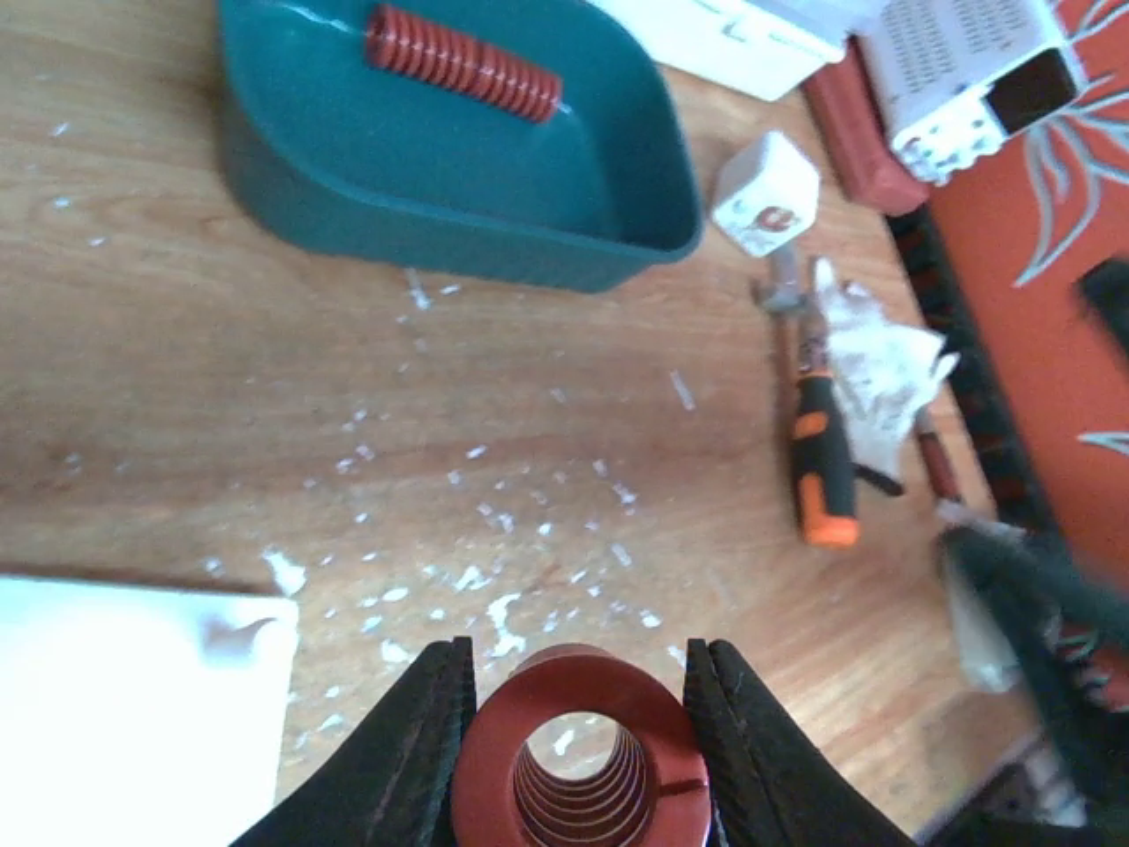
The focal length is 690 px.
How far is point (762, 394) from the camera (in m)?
0.474
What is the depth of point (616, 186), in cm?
42.6
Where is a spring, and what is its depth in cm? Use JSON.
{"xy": [410, 44], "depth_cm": 34.5}
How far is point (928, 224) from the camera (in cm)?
72.5
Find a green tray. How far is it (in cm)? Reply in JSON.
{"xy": [358, 159], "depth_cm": 33.1}
